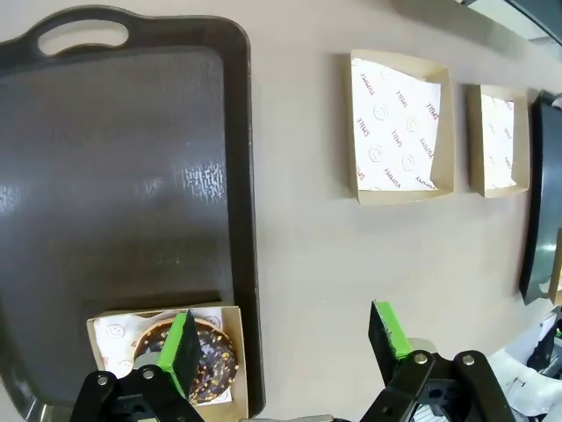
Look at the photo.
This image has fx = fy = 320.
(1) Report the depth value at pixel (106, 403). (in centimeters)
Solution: 7.3 cm
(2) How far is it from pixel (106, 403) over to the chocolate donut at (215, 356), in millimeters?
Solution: 195 mm
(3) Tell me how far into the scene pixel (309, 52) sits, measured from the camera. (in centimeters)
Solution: 27.4 cm
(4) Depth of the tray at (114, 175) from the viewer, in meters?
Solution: 0.238 m
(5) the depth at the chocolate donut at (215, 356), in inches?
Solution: 10.1 in
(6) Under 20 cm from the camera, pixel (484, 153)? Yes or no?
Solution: no
